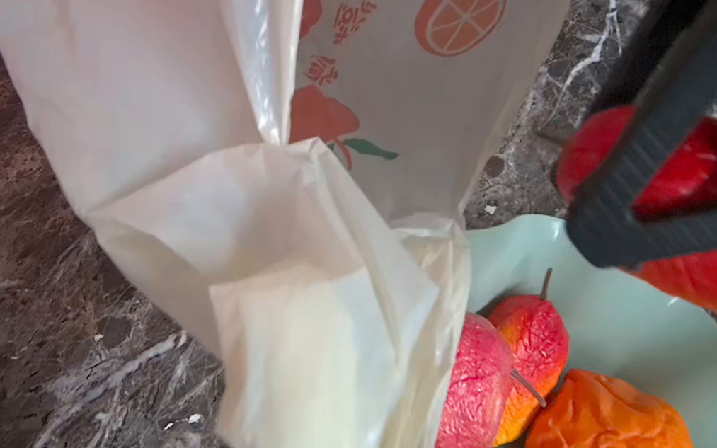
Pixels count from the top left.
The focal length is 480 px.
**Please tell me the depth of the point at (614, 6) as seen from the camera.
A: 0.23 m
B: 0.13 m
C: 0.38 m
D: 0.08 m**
C

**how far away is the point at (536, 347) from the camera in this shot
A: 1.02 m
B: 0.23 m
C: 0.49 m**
B

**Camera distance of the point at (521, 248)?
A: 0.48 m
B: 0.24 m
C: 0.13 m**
B

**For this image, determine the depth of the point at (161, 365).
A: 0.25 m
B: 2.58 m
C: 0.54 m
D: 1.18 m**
A

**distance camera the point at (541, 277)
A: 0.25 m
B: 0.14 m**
A

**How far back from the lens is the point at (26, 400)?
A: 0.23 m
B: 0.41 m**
A

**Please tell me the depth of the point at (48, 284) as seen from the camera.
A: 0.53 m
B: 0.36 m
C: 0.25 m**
C

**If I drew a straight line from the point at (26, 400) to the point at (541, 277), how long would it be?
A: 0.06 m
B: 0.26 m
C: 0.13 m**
B

